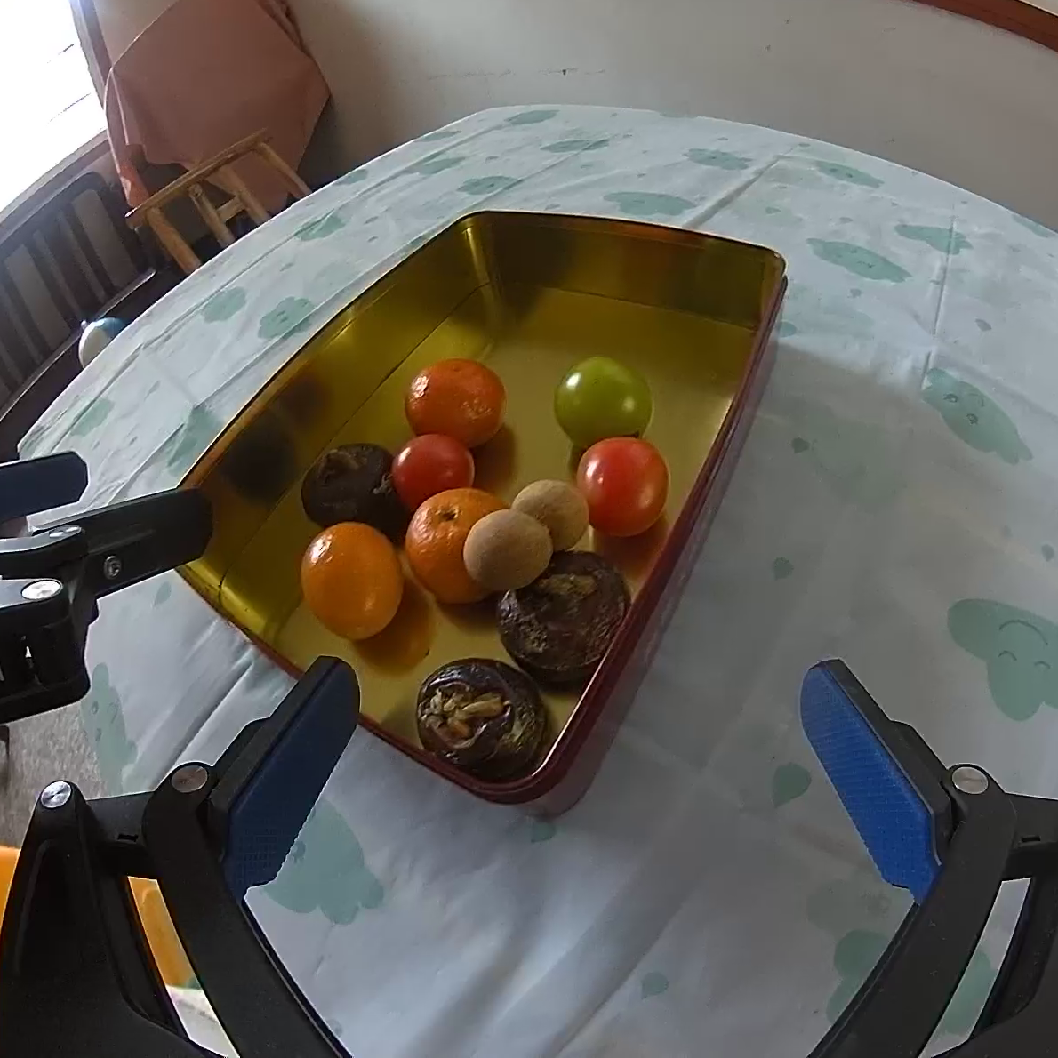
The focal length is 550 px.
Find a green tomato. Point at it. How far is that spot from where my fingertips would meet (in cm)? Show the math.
Where the fingertips would meet: at (581, 655), depth ~ 12.9 cm
Green tomato: at (604, 401), depth ~ 19.6 cm
Forward = object depth - fingertip depth = 19.6 - 12.9 = 6.7 cm
Right of the fingertips ~ 0.9 cm
Down from the fingertips ~ -7.4 cm
Total distance = sqrt(forward**2 + right**2 + down**2) = sqrt(6.7**2 + 0.9**2 + (-7.4)**2) = 10.0 cm
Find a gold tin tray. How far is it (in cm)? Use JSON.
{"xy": [414, 294], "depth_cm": 25.8}
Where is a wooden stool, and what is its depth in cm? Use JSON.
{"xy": [235, 184], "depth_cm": 88.3}
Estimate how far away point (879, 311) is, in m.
0.26
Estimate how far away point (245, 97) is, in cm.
134.5
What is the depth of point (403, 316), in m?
0.26
